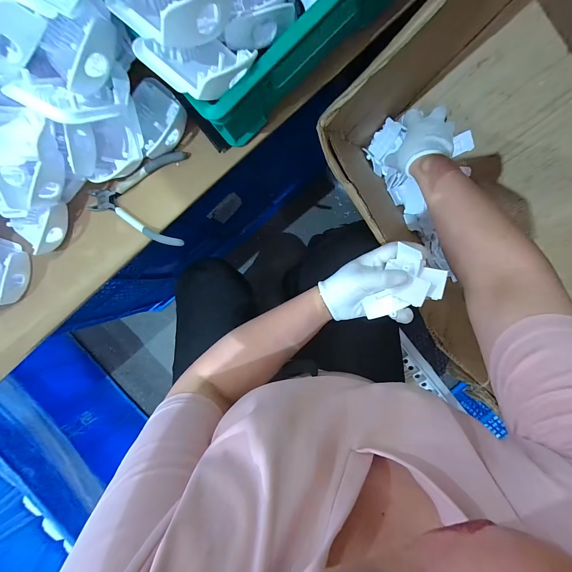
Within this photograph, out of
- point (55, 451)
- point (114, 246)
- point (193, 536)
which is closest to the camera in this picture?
point (193, 536)

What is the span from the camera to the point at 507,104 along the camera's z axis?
0.438m

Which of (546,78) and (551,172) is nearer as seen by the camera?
(546,78)

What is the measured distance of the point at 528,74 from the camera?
41.0 centimetres

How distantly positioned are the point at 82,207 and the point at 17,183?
66 millimetres

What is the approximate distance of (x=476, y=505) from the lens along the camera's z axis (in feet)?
0.543

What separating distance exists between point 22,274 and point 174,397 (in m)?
0.292

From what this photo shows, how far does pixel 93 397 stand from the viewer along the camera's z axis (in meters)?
0.836

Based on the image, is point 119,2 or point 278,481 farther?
point 119,2

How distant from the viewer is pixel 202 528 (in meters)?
0.158

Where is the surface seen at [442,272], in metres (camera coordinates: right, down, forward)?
(0.188, -0.016, 0.313)

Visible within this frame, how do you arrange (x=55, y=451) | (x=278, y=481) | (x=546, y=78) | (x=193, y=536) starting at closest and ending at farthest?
(x=193, y=536), (x=278, y=481), (x=546, y=78), (x=55, y=451)

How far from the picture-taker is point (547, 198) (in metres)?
0.466

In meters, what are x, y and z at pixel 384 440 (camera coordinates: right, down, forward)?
(0.085, 0.133, 0.225)

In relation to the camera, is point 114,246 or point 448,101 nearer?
point 114,246

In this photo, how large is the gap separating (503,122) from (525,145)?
56mm

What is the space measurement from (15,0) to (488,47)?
1.957 ft

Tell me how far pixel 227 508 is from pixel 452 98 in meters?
0.654

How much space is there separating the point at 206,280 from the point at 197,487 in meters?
0.426

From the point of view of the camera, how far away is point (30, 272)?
0.378 m

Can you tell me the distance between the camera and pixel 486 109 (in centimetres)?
45.2

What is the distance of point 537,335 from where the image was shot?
22.3 cm

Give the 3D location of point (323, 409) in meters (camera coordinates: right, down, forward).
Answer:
(0.037, 0.121, 0.254)
